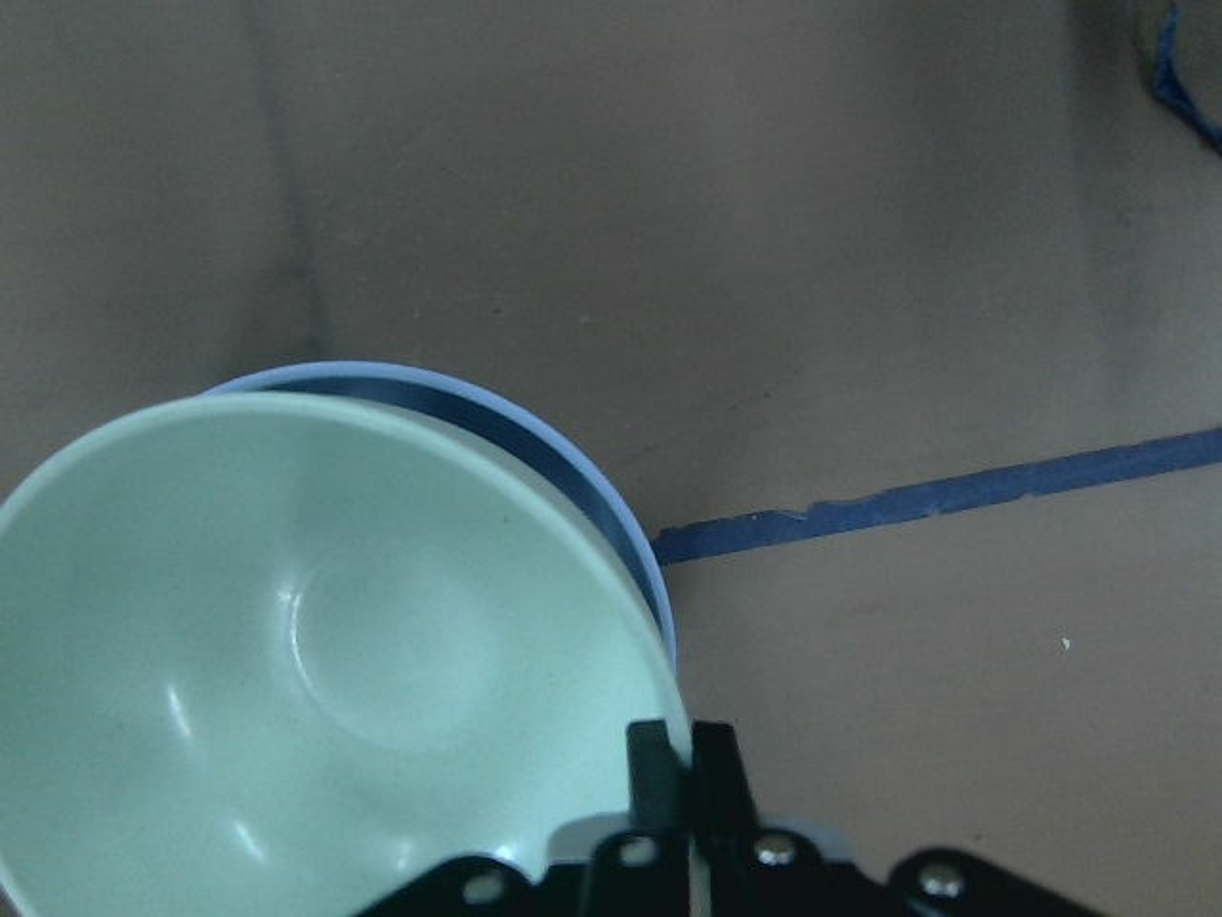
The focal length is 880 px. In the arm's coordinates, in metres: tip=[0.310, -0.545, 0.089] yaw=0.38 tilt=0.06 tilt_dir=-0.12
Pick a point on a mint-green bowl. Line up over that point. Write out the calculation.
Mint-green bowl: at (325, 654)
Going straight down, the gripper lands at: (642, 626)
Gap right in the picture: about -0.076 m
Gap up in the picture: about 0.009 m (as if seen from straight overhead; perspective puts the point's pixel below the landing spot)
Picture right, in the arm's axes = (cos(yaw), sin(yaw)) = (cos(0.38), sin(0.38)) = (0.929, 0.371)
Picture up, in the arm's axes = (-sin(yaw), cos(yaw)) = (-0.371, 0.929)
Move = gap right * picture right + gap up * picture up = -0.076 * (0.929, 0.371) + 0.009 * (-0.371, 0.929) = (-0.074, -0.020) m
New position = tip + move = (0.310, -0.545) + (-0.074, -0.020) = (0.236, -0.565) m
Distance to move = sqrt((-0.074)^2 + (-0.020)^2) = 0.077 m
Lined up already (within 0.02 m)? 0.077 >= 0.02, so no
